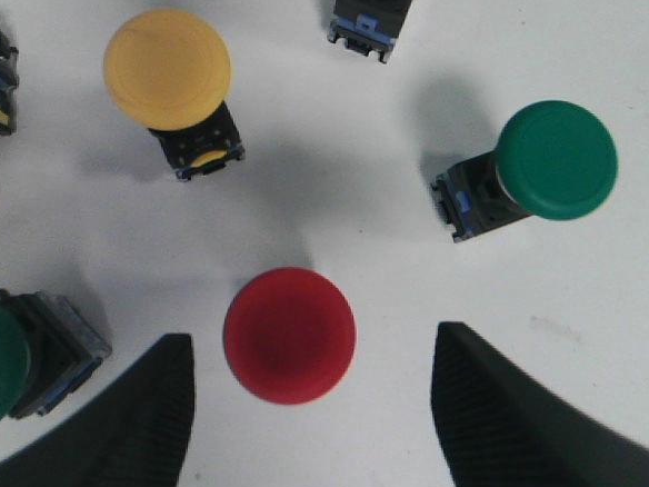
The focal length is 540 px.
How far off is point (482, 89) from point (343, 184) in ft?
0.265

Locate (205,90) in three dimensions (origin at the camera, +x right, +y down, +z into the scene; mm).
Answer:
(-38, -49, 172)

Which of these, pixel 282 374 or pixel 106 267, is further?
pixel 106 267

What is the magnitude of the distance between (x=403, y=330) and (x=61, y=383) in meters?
0.135

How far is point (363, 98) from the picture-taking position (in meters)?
0.251

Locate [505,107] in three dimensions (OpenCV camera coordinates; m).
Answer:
(0.085, -0.064, 0.255)

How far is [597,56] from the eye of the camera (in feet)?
0.854

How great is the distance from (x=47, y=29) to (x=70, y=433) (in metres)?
0.229

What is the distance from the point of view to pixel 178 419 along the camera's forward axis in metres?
0.103

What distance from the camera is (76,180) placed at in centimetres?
24.0

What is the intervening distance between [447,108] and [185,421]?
19.5 centimetres

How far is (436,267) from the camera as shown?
9.62 inches

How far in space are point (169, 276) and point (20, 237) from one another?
2.56 inches

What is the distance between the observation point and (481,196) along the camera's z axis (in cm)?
19.7

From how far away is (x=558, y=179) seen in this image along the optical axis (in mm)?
174

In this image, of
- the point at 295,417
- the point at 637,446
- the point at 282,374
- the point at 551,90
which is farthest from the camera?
the point at 551,90

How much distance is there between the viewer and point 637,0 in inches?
10.43

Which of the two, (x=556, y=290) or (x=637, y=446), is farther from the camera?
(x=556, y=290)

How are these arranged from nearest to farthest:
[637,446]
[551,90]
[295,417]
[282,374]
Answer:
[637,446], [282,374], [295,417], [551,90]

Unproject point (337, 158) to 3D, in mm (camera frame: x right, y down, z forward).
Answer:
(6, -39, 248)

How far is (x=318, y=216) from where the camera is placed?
244 millimetres

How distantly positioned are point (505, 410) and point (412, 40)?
210 millimetres

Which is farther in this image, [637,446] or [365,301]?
[365,301]
